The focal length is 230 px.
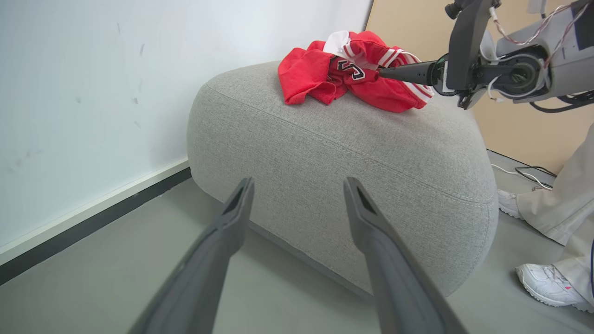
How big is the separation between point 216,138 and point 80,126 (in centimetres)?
23.7

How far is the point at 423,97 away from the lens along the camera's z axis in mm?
355

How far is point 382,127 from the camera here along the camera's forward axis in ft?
1.13

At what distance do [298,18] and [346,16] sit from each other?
43.7 centimetres

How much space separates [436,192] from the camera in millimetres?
296

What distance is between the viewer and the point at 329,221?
13.84 inches

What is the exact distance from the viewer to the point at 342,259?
37.3 centimetres

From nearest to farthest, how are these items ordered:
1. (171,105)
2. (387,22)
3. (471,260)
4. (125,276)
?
(471,260) < (125,276) < (171,105) < (387,22)

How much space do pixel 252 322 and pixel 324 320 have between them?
0.14 metres

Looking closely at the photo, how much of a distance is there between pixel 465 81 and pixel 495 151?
1445mm

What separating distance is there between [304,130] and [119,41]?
1.167ft

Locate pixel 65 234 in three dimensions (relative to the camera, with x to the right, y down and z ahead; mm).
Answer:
(-457, 112, 413)

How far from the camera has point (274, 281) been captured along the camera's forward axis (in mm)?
469

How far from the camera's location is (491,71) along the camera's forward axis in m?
0.24

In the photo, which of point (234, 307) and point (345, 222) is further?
point (234, 307)

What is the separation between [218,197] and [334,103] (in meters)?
0.29

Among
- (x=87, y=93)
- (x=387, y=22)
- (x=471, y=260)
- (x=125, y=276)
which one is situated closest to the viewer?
(x=471, y=260)

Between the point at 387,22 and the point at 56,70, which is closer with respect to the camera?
the point at 56,70

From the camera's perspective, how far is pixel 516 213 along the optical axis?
2.651 ft

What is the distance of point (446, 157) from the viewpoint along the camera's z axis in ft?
1.04

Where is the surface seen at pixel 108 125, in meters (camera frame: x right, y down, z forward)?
(-0.360, -0.097, 0.410)

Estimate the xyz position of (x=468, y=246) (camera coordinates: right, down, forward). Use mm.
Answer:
(225, 92, 295)
